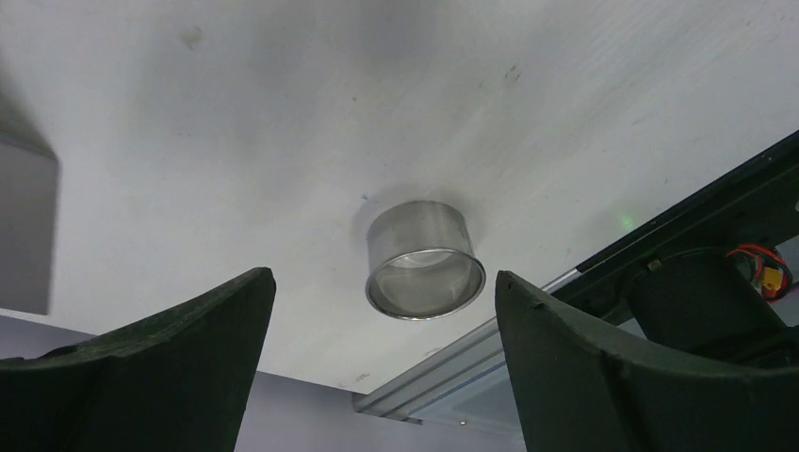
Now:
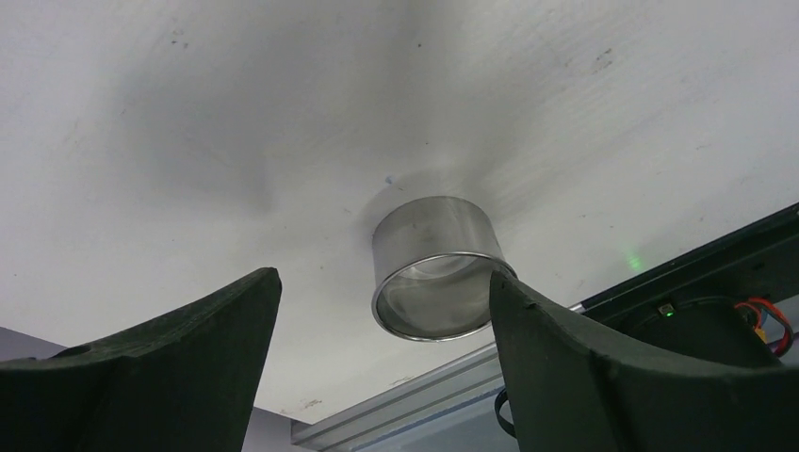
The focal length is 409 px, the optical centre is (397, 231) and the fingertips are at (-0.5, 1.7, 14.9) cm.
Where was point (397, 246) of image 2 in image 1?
[382, 246]
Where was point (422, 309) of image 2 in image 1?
[410, 294]
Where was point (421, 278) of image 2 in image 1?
[414, 266]
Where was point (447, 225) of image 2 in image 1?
[418, 226]
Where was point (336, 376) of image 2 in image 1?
[375, 352]
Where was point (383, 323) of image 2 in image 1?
[379, 307]
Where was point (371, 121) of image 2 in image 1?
[338, 158]
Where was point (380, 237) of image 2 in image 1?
[370, 240]
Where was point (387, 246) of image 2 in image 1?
[376, 246]
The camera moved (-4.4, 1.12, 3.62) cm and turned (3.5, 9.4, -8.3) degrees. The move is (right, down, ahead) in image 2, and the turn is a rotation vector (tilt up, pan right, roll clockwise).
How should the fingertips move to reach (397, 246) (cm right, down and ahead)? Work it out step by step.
Same point in image 1: (382, 246)
Lens distortion: small
With the camera's turn undone = (382, 246) rotated by (-3.5, -9.4, 8.3) degrees = (310, 264)
Shift in x = 310 - 397 = -87 px
Pixels from centre = 310 - 397 = -87 px
Depth = (focal length · move right - pixels from centre · move ahead) / shift = (409 · (-4.4) - (-87) · 3.62) / (-87) = (-1799.6 - (-314.94)) / (-87) = -1484.66 / (-87) = 17.1 cm
Right of the camera = (x - centre x) · depth / focal length = (397 - 397) · 17.1 / 409 = 0.0 cm
Down from the camera = (y - centre y) · depth / focal length = (246 - 231) · 17.1 / 409 = 0.6 cm
Offset = (right, down, depth) - fingertips = (0.0, 0.6, 17.1) - (-0.5, 1.7, 14.9) = (0.5, -1.1, 2.2) cm
Between the fingers? no
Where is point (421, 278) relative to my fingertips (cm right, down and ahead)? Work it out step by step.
Same point in image 1: (414, 266)
Lens distortion: small
With the camera's turn undone = (414, 266) rotated by (-3.5, -9.4, 8.3) degrees = (340, 289)
Shift in x = 340 - 421 = -81 px
Pixels from centre = 340 - 397 = -57 px
Depth = (focal length · move right - pixels from centre · move ahead) / shift = (409 · (-4.4) - (-57) · 3.62) / (-81) = (-1799.6 - (-206.34)) / (-81) = -1593.26 / (-81) = 19.7 cm
Right of the camera = (x - centre x) · depth / focal length = (421 - 397) · 19.7 / 409 = 1.2 cm
Down from the camera = (y - centre y) · depth / focal length = (278 - 231) · 19.7 / 409 = 2.3 cm
Offset = (right, down, depth) - fingertips = (1.2, 2.3, 19.7) - (-0.5, 1.7, 14.9) = (1.7, 0.6, 4.8) cm
Between the fingers? no
